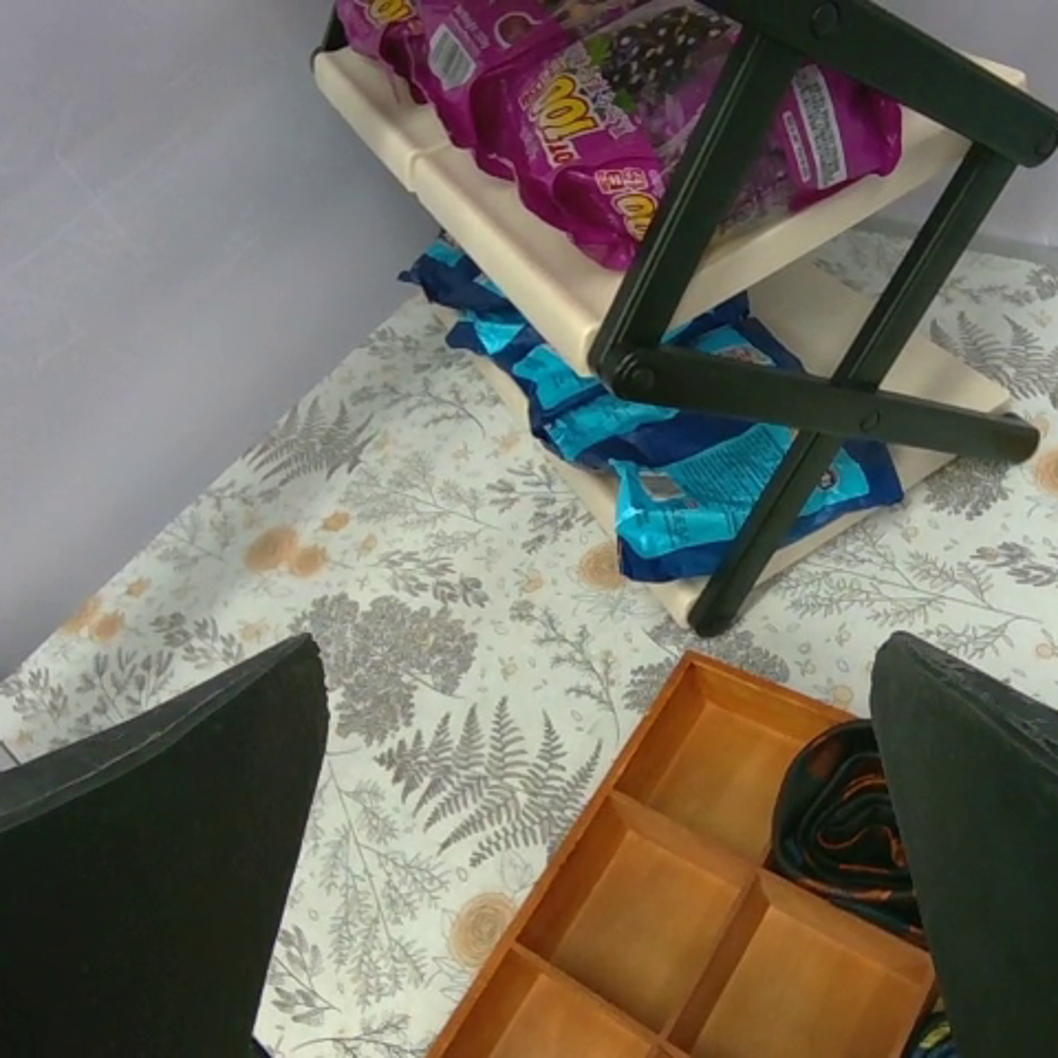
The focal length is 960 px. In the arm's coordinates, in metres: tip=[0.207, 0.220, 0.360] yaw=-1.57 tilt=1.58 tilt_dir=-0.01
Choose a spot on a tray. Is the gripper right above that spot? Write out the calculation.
Tray: at (695, 730)
Where the gripper would land: below the picture
Offset right in the picture ≈ -0.052 m
Offset up in the picture ≈ 0.181 m
Picture right, in the arm's axes = (cos(yaw), sin(yaw)) = (cos(-1.57), sin(-1.57)) = (0.001, -1.000)
Picture up, in the arm's axes = (-sin(yaw), cos(yaw)) = (1.000, 0.001)
Move = offset right × picture right + offset up × picture up = -0.052 × (0.001, -1.000) + 0.181 × (1.000, 0.001) = (0.181, 0.052) m
Target = tip + move = (0.207, 0.220) + (0.181, 0.052) = (0.388, 0.272) m
Length of the move = √(0.181² + 0.052²) = 0.188 m
Lined up (within 0.02 m)? 0.188 ≥ 0.02, so no
